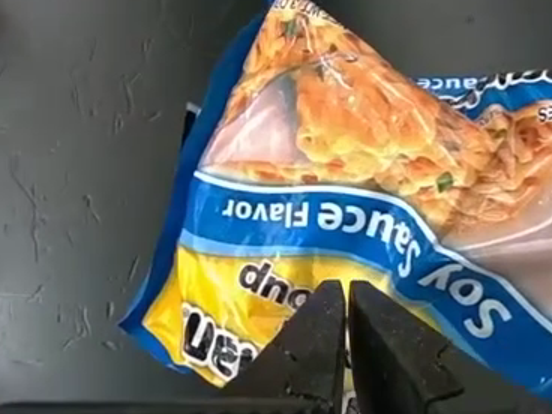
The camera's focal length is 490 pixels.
Camera distance of the surface at x=428, y=158? Give it in metres. Just the number.
0.107
I'm trying to figure out if the surface at x=434, y=47 or the surface at x=11, y=74 is closer to the camera. Which?
surface at x=434, y=47
What depth does the camera see the surface at x=134, y=263 at? Give it in metres. Just the number.
0.168
At what distance from the camera does the surface at x=15, y=263 appear? Give it in metres. Just the number.
0.185
At what distance from the camera does the surface at x=546, y=134 appear? Give it in metres. Just the number.
0.099
